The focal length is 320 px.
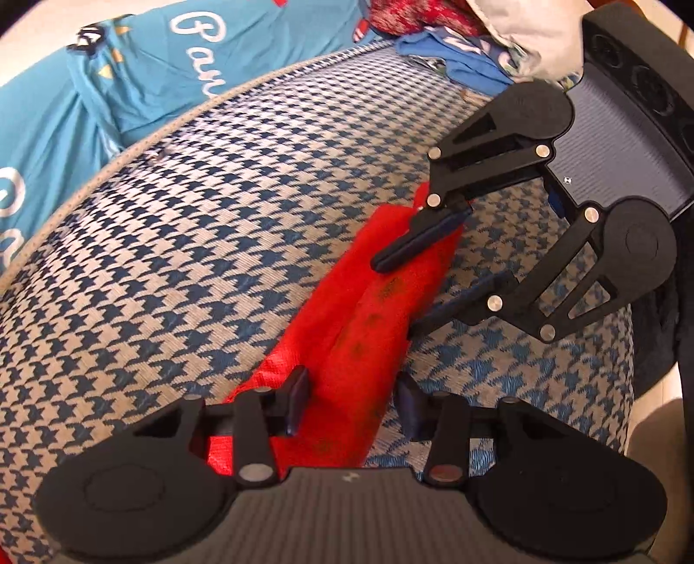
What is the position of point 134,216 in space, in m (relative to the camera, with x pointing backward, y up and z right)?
(-0.226, 0.072, -0.185)

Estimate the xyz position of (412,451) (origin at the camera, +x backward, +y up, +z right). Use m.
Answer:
(-0.154, -0.079, 0.033)

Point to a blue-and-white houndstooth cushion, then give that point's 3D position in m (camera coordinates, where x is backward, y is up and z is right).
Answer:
(195, 242), at (-0.217, 0.043, -0.114)

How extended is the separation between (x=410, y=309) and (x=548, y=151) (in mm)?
109

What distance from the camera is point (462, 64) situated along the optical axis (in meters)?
0.443

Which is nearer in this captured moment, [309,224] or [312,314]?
[312,314]

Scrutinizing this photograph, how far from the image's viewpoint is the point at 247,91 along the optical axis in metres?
0.350

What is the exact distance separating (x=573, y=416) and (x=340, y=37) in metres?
0.705

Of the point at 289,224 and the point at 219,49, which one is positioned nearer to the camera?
the point at 289,224

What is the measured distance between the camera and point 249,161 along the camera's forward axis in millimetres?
273

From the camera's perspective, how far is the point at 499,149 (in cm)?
13.9

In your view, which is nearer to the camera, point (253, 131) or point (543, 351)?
point (543, 351)

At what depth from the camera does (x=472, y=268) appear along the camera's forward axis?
0.225 meters

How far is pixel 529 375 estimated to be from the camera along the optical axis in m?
0.178

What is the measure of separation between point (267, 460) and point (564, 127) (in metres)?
0.183

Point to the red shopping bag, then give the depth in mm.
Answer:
(359,329), 160 mm

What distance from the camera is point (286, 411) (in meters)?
0.108

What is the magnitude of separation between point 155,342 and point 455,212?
189 millimetres

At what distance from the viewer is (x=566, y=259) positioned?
4.64 inches
